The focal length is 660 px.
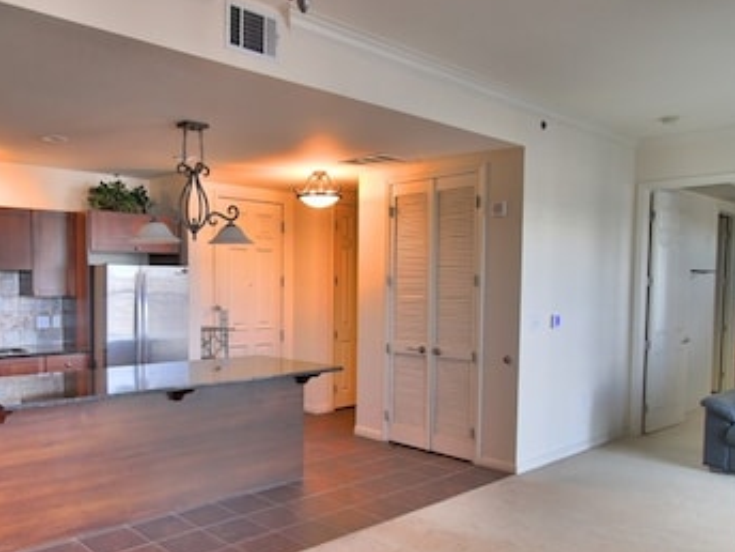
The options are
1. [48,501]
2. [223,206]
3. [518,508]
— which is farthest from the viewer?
[223,206]

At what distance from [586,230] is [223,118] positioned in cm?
343

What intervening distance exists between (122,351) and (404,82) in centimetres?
330

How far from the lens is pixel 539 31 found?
3807 millimetres

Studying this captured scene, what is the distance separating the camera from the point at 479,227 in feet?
18.4

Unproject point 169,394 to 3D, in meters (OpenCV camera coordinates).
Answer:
(-1.24, 0.74, 3.96)

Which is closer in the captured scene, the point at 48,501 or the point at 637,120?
the point at 48,501

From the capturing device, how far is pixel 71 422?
3529 mm

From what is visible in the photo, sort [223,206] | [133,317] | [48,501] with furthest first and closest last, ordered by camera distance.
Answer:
[223,206] → [133,317] → [48,501]

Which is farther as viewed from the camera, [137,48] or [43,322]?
[43,322]

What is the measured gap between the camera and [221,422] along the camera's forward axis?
4.34 m

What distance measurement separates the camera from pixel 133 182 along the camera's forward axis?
639 centimetres

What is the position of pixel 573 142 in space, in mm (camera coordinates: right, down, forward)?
(1659, -1080, 5926)

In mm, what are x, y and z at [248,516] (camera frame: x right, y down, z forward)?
(-751, 1521, 4018)

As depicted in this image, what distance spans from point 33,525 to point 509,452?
3.54 meters

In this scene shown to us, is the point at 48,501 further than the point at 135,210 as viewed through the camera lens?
No

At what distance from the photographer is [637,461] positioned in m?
5.81

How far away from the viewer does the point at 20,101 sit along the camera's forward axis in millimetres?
3611

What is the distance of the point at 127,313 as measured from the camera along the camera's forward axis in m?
5.62

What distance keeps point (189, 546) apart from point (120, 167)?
3623mm

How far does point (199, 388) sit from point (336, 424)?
3.03 m

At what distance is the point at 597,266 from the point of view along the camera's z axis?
20.4 ft

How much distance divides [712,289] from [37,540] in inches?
293
